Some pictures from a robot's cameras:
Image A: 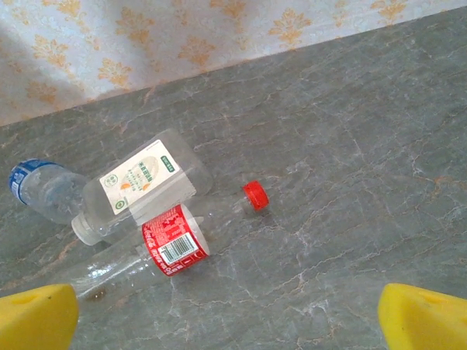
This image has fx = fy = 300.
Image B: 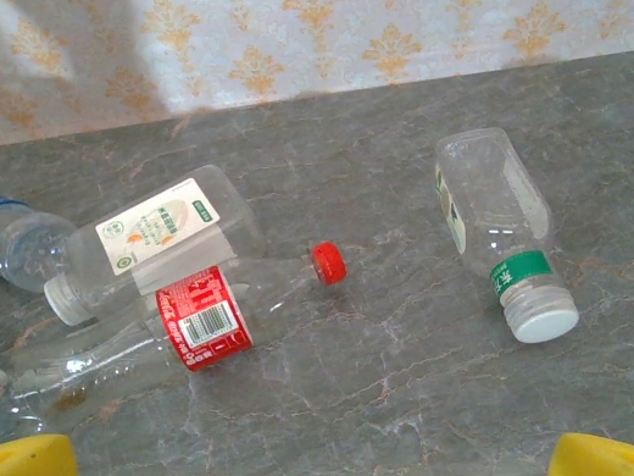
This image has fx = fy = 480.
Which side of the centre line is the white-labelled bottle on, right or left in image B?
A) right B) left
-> A
